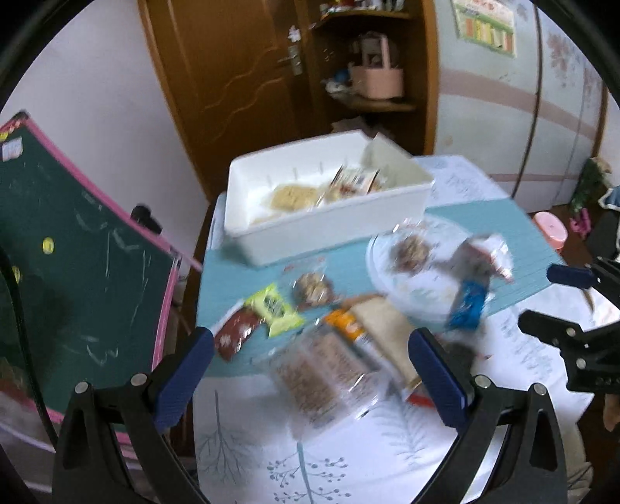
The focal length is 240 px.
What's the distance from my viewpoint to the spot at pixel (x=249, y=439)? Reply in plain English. From the viewpoint of this photo, the spot at pixel (x=249, y=439) is 203 mm away.
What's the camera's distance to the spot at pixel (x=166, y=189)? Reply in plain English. The depth of the spot at pixel (x=166, y=189) is 1041 mm.
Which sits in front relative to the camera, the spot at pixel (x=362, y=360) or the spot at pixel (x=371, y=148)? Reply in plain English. In this photo, of the spot at pixel (x=362, y=360) and the spot at pixel (x=371, y=148), the one closer to the camera is the spot at pixel (x=362, y=360).
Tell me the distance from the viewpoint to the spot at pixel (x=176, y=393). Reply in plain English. The z-distance from the camera to the spot at pixel (x=176, y=393) is 67 mm.
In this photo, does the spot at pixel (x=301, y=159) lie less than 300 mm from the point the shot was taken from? no
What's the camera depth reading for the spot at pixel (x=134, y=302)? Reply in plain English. From the viewpoint of this photo, the spot at pixel (x=134, y=302) is 425 mm away.
